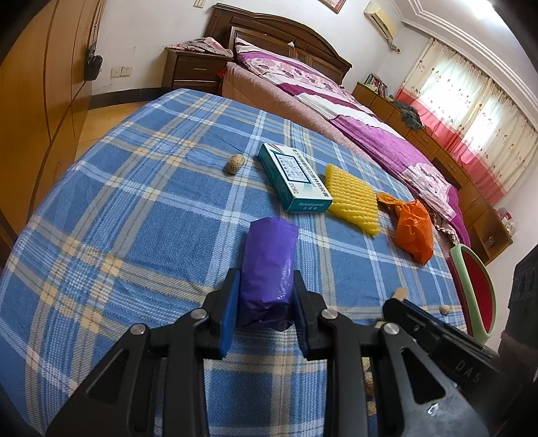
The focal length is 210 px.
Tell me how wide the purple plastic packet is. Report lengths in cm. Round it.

3 centimeters

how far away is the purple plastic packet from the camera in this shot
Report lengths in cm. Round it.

10 centimeters

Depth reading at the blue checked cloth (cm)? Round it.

12 centimeters

